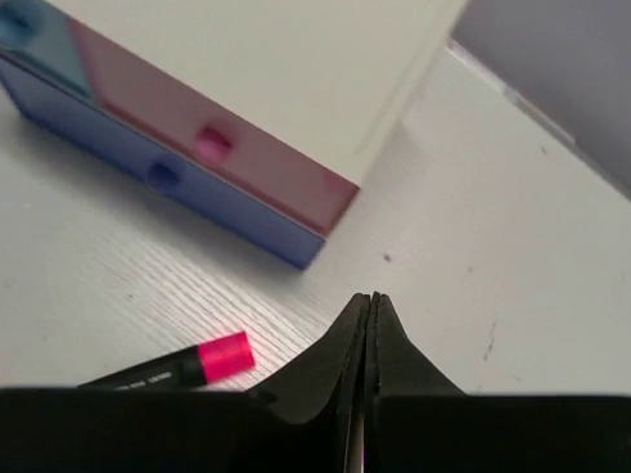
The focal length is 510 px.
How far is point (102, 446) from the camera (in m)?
0.032
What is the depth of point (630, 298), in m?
0.476
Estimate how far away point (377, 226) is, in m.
0.411
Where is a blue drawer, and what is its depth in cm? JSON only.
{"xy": [59, 112], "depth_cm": 31.8}
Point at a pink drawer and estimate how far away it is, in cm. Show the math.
Position in the image: (139, 93)
Endpoints: (84, 62), (342, 213)
Apparent size = sqrt((342 - 84)^2 + (213 - 62)^2) = 299 px
True size: about 14.8 cm
Depth = focal length * true size / apparent size = 510 * 14.8 / 299 = 25.2 cm
